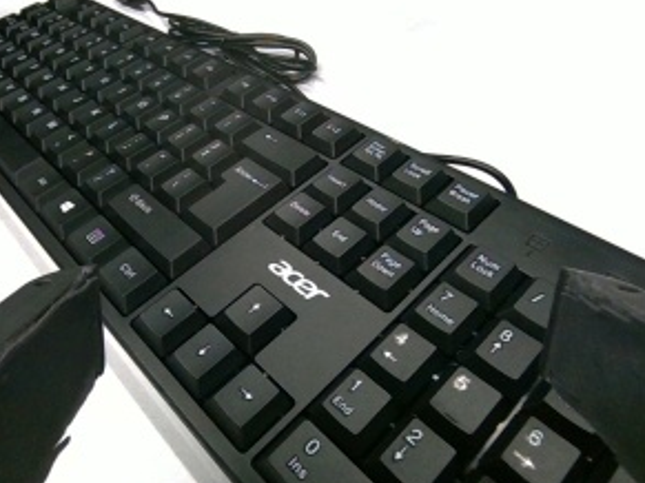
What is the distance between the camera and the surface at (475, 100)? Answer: 245 mm
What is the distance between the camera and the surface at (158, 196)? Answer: 186 mm
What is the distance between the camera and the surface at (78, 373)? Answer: 73 mm
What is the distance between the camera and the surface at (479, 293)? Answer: 145 mm
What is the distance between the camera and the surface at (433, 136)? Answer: 228 mm
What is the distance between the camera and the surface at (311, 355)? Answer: 136 mm
